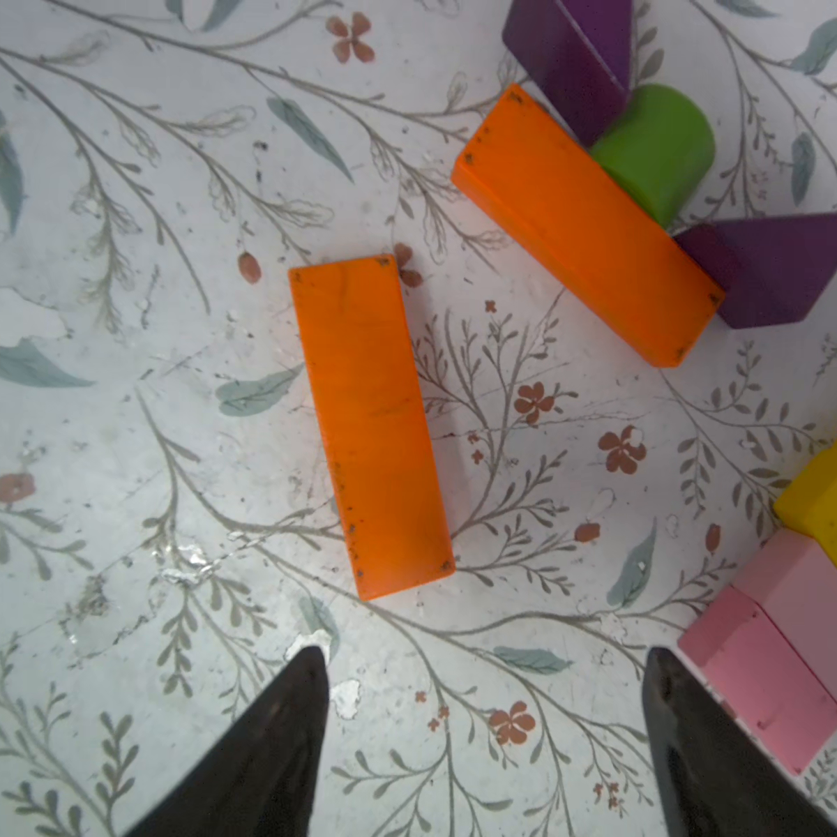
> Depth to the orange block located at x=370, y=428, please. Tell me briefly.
The orange block located at x=370, y=428 sits about 13.2 centimetres away.
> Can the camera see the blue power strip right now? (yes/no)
no
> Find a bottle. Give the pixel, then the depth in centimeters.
This image doesn't seem to have a bottle in it.
